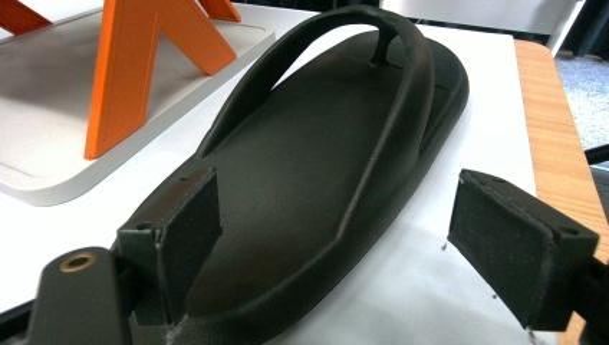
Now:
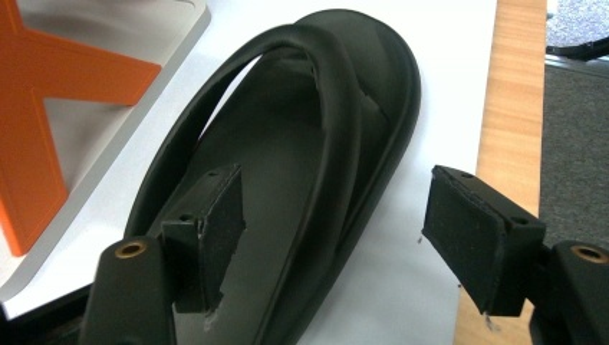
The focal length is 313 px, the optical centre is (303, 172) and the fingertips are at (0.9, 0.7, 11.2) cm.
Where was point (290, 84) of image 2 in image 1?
[354, 66]
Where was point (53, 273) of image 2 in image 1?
[107, 191]
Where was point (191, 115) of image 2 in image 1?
[272, 56]
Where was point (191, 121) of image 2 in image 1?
[271, 62]
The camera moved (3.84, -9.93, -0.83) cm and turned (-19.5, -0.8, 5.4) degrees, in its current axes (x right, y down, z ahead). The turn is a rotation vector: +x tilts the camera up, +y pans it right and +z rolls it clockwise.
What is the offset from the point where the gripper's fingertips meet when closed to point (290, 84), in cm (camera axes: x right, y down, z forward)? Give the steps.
Match in image 1: (354, 66)
Lens distortion: small
Corrected for the turn = (354, 66) rotated by (19.5, 0.8, -5.4) degrees = (352, -81)
Shift in y = -81 − 84 = -165 px
Pixels from centre = -81 − 172 = -253 px
Depth = (focal length × move down − pixels from centre × move ahead) / shift = (313 × (-9.93) − (-253) × (-0.83)) / (-165) = (-3108.09 − 209.99) / (-165) = -3318.08 / (-165) = 20.1 cm
Right of the camera = (x − centre x) × depth / focal length = (290 − 303) × 20.1 / 313 = -0.8 cm
Down from the camera = (y − centre y) × depth / focal length = (84 − 172) × 20.1 / 313 = -5.7 cm
From the fingertips = (right, down, depth) − fingertips = (-0.8, -5.7, 20.1) − (0.9, 0.7, 11.2) = (-1.7, -6.4, 8.9) cm
Would the fingertips close on that exact spot? no
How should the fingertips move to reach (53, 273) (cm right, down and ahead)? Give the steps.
Match in image 1: (107, 191)
Lens distortion: small
Corrected for the turn = (107, 191) rotated by (19.5, 0.8, -5.4) degrees = (105, 102)
Shift in y = 102 − 273 = -171 px
Pixels from centre = 102 − 172 = -70 px
Depth = (focal length × move down − pixels from centre × move ahead) / shift = (313 × (-9.93) − (-70) × (-0.83)) / (-171) = (-3108.09 − 58.1) / (-171) = -3166.19 / (-171) = 18.5 cm
Right of the camera ≈ -14.9 cm
Down from the camera ≈ 6.1 cm
From the fingertips = (right, down, depth) − fingertips = (-14.9, 6.1, 18.5) − (0.9, 0.7, 11.2) = (-15.8, 5.4, 7.3) cm
Would the fingertips close on that exact spot? no
